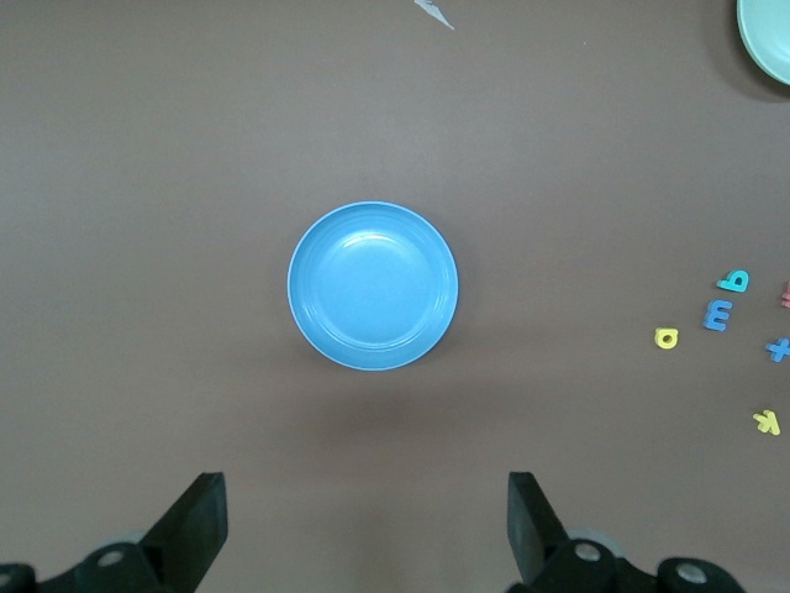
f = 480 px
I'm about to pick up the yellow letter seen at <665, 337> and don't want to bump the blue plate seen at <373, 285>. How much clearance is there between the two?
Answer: 25 centimetres
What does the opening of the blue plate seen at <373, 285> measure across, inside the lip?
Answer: 18 centimetres
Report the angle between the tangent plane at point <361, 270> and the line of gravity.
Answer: 89°
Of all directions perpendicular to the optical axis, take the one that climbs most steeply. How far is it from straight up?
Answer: 82°
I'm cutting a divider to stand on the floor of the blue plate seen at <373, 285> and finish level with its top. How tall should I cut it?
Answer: 2 centimetres
